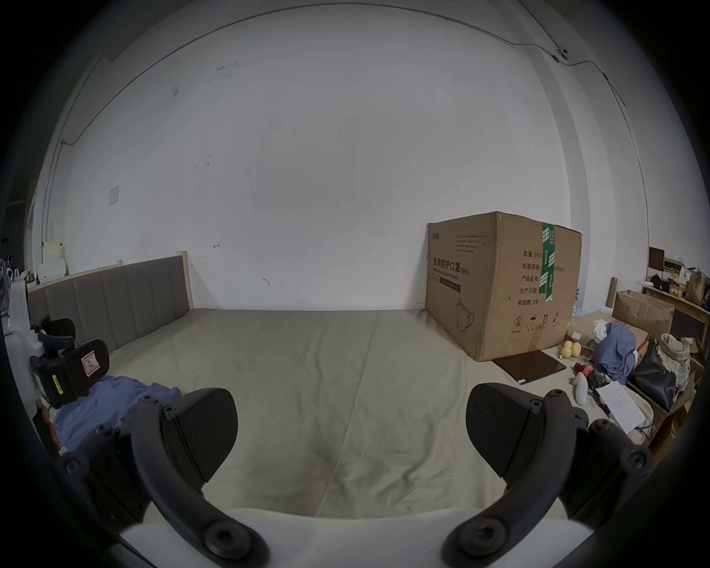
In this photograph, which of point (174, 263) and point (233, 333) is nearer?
point (233, 333)

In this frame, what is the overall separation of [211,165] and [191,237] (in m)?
0.478

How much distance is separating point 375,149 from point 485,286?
918 millimetres

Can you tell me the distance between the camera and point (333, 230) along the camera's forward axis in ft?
3.647

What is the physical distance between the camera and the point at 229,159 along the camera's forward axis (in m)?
0.989

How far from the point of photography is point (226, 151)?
3.194 feet

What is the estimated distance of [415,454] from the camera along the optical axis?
1.004 feet

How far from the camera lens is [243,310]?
1.148 m

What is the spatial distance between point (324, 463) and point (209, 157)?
1594 mm

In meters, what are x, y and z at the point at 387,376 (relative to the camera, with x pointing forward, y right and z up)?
(0.573, 0.095, -0.270)

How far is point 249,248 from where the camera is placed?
1.112 m

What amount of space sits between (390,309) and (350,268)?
0.335 m

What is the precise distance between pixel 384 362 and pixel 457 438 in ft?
1.152

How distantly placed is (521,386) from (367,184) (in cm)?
113.1

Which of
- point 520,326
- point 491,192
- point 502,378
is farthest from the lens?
point 491,192

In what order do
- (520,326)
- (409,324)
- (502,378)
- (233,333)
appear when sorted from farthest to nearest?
(409,324), (233,333), (520,326), (502,378)

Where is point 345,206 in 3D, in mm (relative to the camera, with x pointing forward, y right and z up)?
(1087, -54, 419)

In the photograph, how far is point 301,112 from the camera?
0.948 m

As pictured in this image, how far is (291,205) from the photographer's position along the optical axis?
107.3 cm

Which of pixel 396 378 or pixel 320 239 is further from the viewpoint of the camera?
pixel 320 239

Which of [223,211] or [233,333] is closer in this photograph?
[233,333]

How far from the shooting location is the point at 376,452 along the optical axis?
31.8cm

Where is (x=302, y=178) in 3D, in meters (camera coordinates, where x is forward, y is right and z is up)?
(1.043, -0.289, 0.587)
